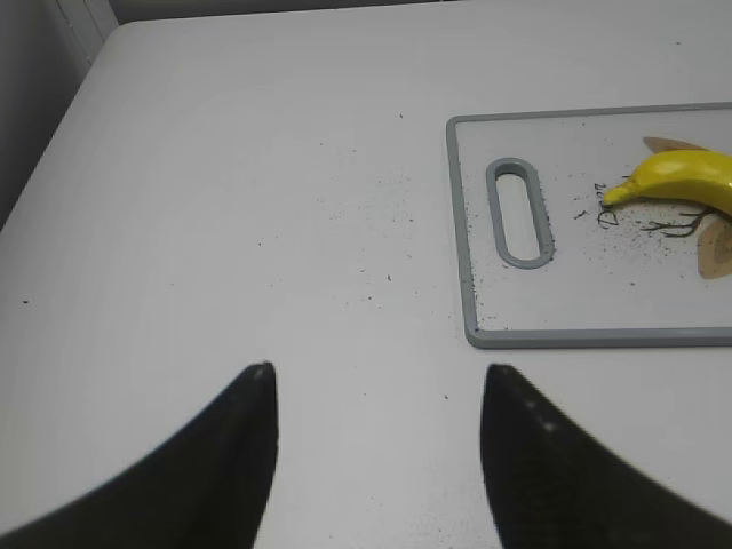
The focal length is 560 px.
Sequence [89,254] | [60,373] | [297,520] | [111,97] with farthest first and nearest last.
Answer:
1. [111,97]
2. [89,254]
3. [60,373]
4. [297,520]

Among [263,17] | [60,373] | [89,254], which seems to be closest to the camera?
[60,373]

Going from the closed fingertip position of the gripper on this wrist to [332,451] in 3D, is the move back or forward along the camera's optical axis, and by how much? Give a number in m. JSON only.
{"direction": "forward", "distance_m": 0.212}

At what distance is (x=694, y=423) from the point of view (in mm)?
326

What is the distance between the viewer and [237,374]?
368 mm

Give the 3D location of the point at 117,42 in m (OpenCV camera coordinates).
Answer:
(-0.280, -0.238, 0.628)

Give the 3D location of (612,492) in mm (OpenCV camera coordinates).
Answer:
(31, 30, 73)

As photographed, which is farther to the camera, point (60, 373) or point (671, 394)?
point (60, 373)

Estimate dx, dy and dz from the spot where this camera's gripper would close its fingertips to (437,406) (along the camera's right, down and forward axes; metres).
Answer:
(0.039, 0.059, 0.223)

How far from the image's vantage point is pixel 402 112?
51.6 centimetres

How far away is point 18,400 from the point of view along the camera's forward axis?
0.369 metres

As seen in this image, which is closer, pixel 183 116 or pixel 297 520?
pixel 297 520

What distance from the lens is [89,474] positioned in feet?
1.101

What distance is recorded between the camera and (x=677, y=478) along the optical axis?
1.015 feet

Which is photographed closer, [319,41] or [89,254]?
[89,254]

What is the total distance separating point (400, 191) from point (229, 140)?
172 mm

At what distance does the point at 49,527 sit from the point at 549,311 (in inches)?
13.60

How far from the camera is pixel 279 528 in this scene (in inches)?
12.16

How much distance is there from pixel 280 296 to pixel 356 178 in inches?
4.99

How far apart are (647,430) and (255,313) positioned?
0.257 metres

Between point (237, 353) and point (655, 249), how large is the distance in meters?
0.298

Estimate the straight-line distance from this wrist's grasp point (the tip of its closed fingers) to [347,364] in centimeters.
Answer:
24.9

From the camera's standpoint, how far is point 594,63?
53.6 centimetres

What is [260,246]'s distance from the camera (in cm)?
43.2

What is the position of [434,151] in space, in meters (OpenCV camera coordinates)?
(0.055, -0.091, 0.481)

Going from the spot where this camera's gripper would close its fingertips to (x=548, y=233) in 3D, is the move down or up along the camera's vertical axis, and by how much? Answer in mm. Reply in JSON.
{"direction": "up", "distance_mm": 50}

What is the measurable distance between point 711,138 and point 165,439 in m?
0.466
